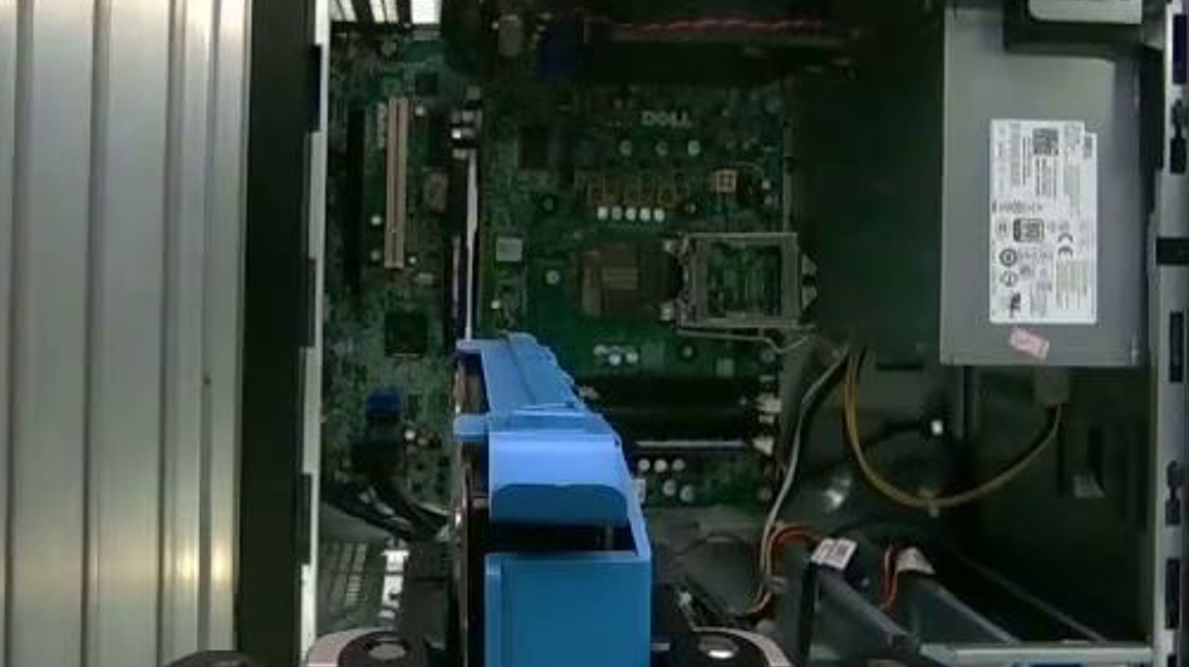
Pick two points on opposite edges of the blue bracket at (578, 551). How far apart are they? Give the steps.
Actual size ≈ 2.2 cm
Edge pixels: (484, 559), (649, 545)
Size in pixels = √((649 − 484)² + (559 − 545)²) = 166 px
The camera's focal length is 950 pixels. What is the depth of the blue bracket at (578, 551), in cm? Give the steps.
Depth = focal length × actual size ÷ size in pixels = 950 × 2.2 ÷ 166 = 12.6 cm
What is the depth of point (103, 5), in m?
0.50
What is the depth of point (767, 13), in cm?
34.9
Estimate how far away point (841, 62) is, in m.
0.43
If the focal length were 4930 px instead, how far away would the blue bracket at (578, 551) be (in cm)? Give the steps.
Depth = focal length × actual size ÷ size in pixels = 4930 × 2.2 ÷ 166 = 65.3 cm
